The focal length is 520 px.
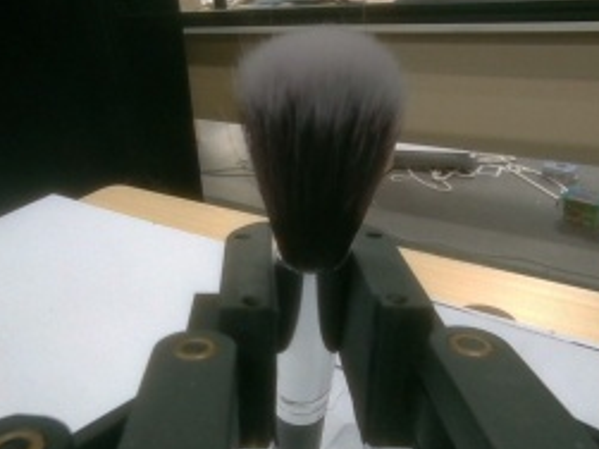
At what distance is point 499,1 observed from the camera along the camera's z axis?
115.9cm

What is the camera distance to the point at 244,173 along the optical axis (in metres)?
2.422

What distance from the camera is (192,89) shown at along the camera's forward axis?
6.249ft

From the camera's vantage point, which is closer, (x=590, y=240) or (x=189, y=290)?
(x=189, y=290)

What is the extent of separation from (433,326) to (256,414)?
2.9 cm

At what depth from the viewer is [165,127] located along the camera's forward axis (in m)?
1.466

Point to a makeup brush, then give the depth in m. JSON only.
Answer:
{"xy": [323, 146], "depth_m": 0.072}

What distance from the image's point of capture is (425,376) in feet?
0.236

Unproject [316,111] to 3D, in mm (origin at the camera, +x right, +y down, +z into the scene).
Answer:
(2, -15, 70)

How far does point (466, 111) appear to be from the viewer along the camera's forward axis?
153.3 centimetres

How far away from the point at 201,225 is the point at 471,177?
1.864 meters

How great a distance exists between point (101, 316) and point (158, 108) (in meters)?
1.128

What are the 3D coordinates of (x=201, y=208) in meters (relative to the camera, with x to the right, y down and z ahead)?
(-0.118, -0.019, 0.617)

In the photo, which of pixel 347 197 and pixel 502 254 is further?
pixel 502 254

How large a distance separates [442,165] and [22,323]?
6.776 ft

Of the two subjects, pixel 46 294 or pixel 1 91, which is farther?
pixel 1 91

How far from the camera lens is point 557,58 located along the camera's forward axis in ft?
4.511

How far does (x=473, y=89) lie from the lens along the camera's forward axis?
1.496m
